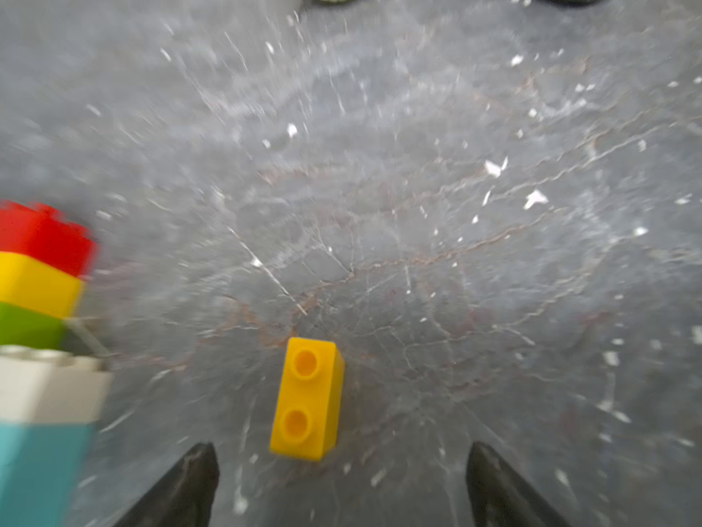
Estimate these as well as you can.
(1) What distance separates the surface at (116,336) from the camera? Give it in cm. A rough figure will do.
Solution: 15
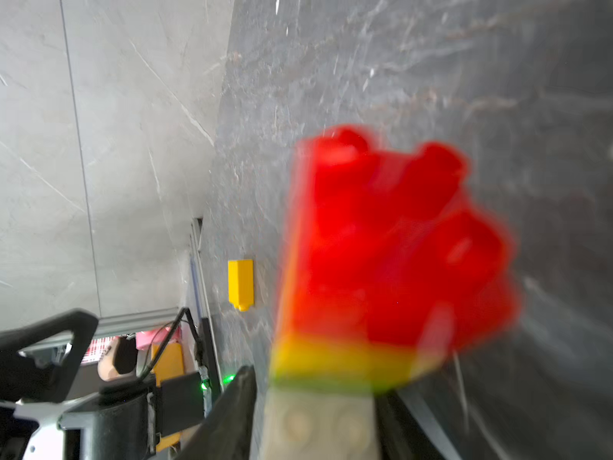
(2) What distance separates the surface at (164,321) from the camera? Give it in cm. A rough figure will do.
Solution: 70
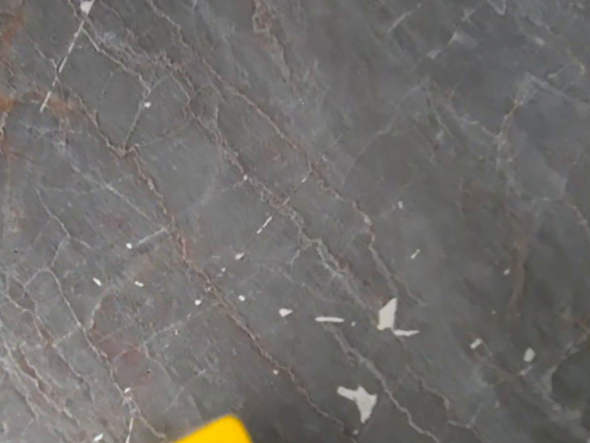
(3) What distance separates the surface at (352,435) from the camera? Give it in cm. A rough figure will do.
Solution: 15
